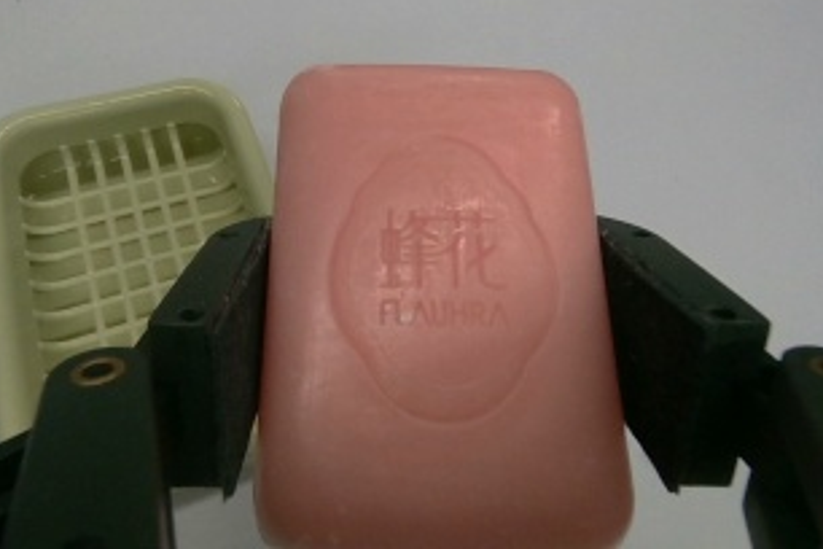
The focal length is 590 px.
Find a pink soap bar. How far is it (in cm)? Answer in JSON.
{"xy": [442, 415], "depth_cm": 7.6}
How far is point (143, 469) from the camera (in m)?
0.052
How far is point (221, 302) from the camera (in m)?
0.072
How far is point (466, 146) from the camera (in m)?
0.088
